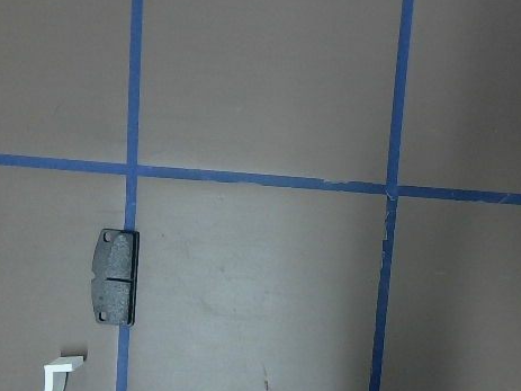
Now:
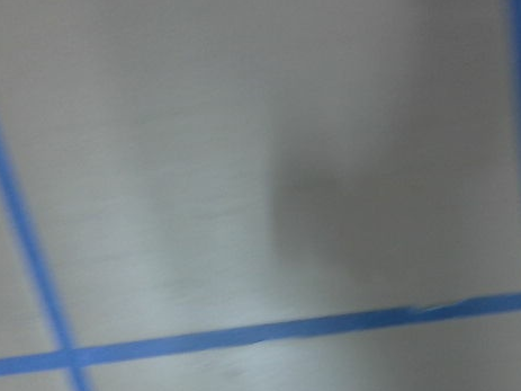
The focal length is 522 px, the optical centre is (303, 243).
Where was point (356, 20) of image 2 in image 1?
[251, 56]
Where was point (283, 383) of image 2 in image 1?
[172, 230]
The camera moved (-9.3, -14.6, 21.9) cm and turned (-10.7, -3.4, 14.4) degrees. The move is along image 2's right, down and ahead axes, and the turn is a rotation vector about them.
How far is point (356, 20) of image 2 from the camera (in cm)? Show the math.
Match in image 1: (251, 56)
Lens distortion: small
With the camera's turn undone = (251, 56) rotated by (10.7, 3.4, -14.4) degrees = (217, -43)
Parallax in x = 217 - 356 = -139 px
Pixels from centre = 217 - 303 = -86 px
Depth = (focal length * move right - pixels from centre * move ahead) / parallax = (522 * (-9.3) - (-86) * 21.9) / (-139) = (-4854.6 - (-1883.4)) / (-139) = -2971.2 / (-139) = 21.4 cm
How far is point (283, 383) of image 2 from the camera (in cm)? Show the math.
Match in image 1: (172, 230)
Lens distortion: small
With the camera's turn undone = (172, 230) rotated by (10.7, 3.4, -14.4) degrees = (191, 162)
Parallax in y = 162 - 383 = -221 px
Pixels from centre = 162 - 243 = -81 px
Depth = (focal length * move down - pixels from centre * move ahead) / parallax = (522 * (-14.6) - (-81) * 21.9) / (-221) = (-7621.2 - (-1773.9)) / (-221) = -5847.3 / (-221) = 26.5 cm
